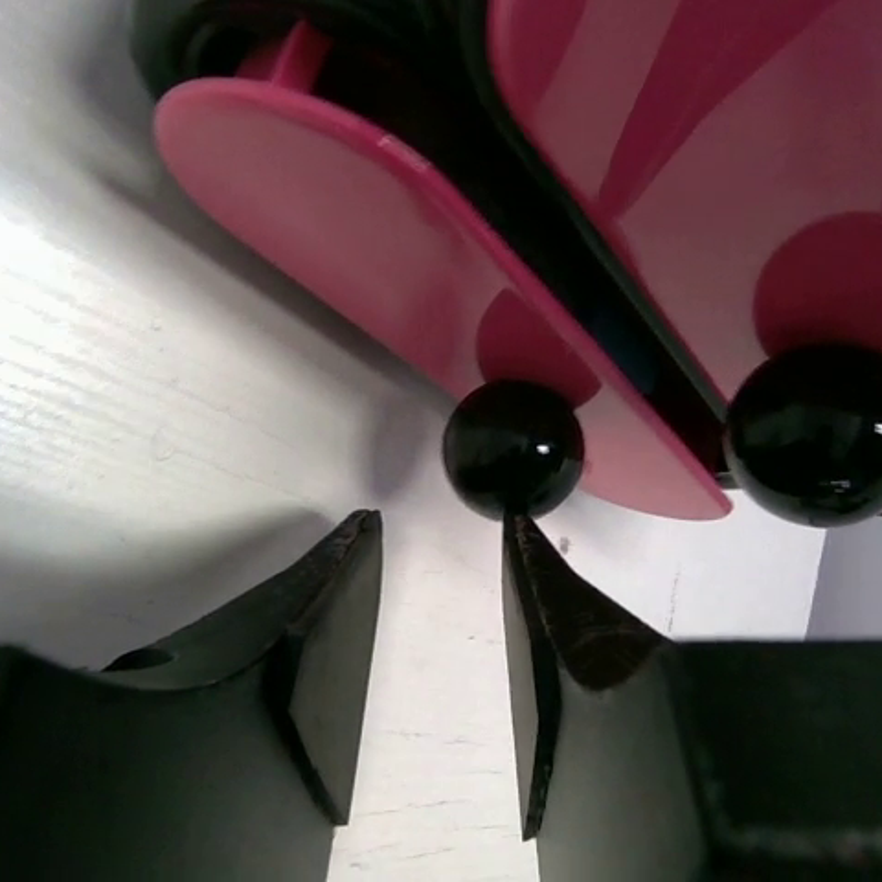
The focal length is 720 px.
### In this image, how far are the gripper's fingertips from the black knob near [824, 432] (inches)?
2.9 inches.

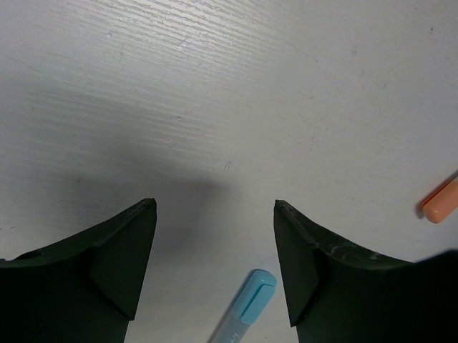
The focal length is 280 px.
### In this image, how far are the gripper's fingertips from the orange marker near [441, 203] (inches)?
9.7 inches.

